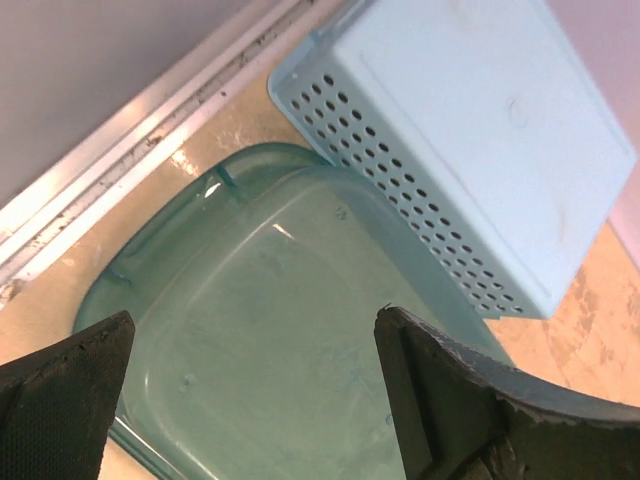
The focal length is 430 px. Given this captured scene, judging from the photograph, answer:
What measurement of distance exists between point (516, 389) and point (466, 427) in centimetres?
1.2

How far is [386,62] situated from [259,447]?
0.285 m

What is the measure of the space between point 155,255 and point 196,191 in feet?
0.177

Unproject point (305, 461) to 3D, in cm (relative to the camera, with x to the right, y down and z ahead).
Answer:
(-1.2, 17.4, 33.5)

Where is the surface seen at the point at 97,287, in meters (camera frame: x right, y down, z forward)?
(-0.145, 0.031, 0.268)

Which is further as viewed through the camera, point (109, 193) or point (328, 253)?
point (328, 253)

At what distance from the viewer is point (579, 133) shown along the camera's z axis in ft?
1.215

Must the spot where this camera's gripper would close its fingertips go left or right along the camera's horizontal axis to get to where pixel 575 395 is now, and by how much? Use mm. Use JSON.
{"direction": "right", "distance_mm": 65}

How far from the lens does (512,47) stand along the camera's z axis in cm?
33.5

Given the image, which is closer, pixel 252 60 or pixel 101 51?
pixel 101 51

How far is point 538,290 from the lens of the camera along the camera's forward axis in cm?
34.0

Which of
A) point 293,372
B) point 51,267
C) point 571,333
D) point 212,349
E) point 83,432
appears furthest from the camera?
point 571,333

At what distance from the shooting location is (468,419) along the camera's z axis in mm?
83

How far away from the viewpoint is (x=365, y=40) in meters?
0.271

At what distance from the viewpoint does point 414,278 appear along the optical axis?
38.1 cm

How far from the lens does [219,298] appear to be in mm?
306

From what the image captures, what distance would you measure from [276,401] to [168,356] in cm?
9.1

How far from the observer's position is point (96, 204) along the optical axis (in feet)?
0.909

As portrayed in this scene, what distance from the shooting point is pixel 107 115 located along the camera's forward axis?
285 millimetres

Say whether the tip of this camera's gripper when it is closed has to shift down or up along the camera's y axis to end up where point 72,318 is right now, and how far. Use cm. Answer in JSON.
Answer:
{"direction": "down", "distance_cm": 2.4}

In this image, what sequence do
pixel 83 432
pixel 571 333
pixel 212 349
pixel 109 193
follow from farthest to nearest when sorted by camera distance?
pixel 571 333 > pixel 212 349 > pixel 109 193 > pixel 83 432

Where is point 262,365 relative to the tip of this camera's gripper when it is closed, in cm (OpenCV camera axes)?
(-2.4, 6.8, 17.3)

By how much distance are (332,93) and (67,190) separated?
0.619ft

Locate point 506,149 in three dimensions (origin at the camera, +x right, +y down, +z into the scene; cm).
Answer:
(13.6, -6.7, 32.8)

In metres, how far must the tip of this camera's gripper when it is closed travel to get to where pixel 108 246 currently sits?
0.177

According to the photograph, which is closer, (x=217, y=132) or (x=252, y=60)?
(x=217, y=132)

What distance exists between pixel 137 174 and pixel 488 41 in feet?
0.883
